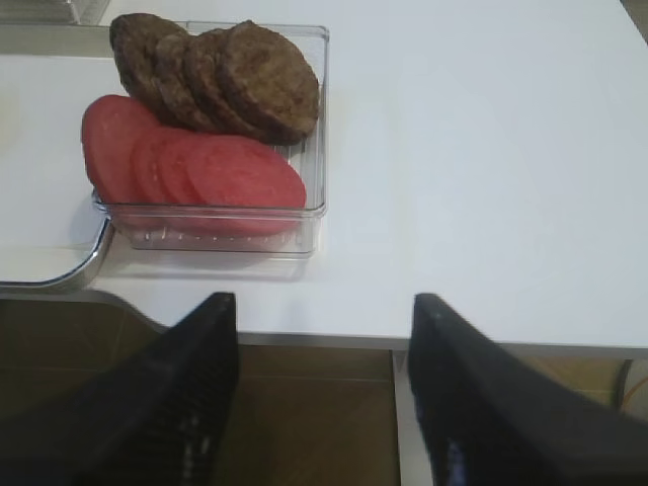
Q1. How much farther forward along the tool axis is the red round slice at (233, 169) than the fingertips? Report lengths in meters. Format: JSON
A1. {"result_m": 0.210}

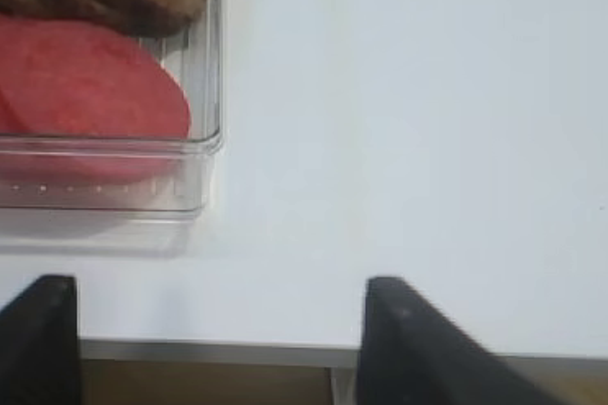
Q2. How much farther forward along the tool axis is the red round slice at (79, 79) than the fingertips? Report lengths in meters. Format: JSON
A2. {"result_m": 0.210}

